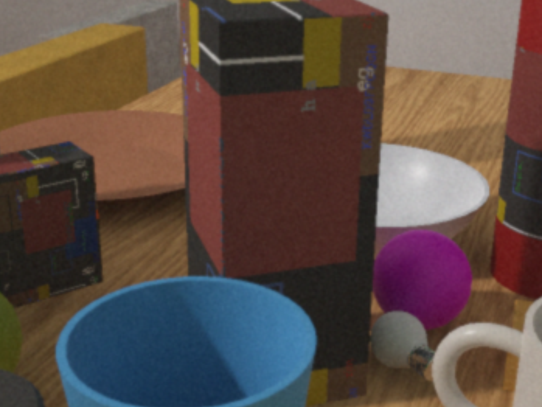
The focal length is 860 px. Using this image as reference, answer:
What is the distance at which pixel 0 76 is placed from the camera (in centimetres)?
194.6

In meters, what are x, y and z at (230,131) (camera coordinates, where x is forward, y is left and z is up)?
(0.355, 0.016, 0.030)

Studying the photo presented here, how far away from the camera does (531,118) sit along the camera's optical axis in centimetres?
48.9

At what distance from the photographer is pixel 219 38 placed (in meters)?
0.338

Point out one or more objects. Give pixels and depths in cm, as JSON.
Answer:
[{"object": "bulb", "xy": [403, 344], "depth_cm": 43.6}]

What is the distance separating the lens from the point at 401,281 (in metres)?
0.461

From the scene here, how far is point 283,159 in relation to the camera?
14.44 inches

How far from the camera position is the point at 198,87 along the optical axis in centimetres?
38.6

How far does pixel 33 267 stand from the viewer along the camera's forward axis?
1.666ft

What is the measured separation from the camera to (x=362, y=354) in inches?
16.55
